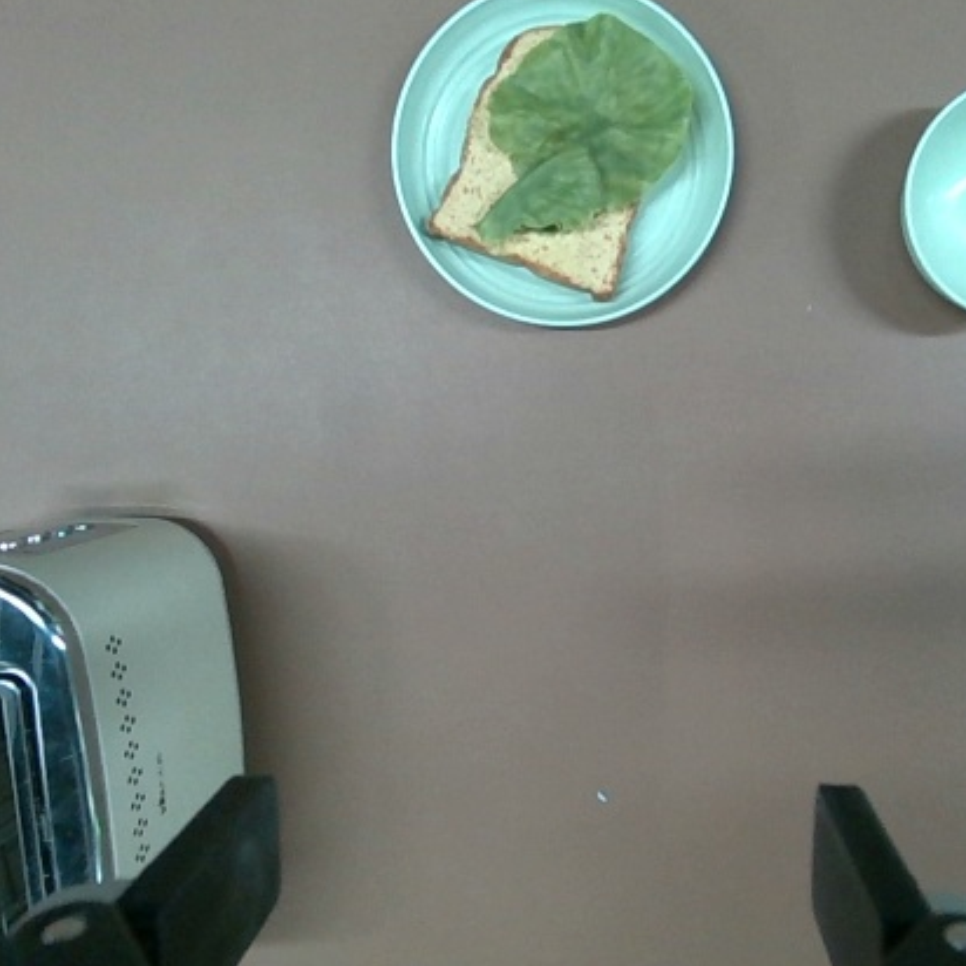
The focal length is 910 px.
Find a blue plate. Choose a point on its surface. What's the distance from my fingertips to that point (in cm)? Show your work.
Where the fingertips would meet: pixel (548, 834), depth: about 16.4 cm
Blue plate: pixel (678, 221), depth: about 54.0 cm
Forward = object depth - fingertip depth = 54.0 - 16.4 = 37.6 cm
Right of the fingertips: about 5.4 cm
Down from the fingertips: about -22.2 cm
Total distance = sqrt(forward^2 + right^2 + down^2) = sqrt(37.6^2 + 5.4^2 + (-22.2)^2) = 44.0 cm
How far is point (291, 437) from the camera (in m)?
0.564
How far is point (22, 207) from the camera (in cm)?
55.0
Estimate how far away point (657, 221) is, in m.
0.542
